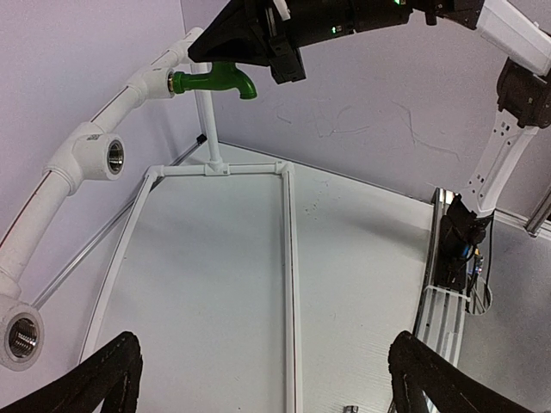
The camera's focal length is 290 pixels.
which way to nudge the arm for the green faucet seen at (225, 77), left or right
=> That's left.
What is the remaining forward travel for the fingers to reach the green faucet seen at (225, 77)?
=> Approx. 26.6 centimetres.
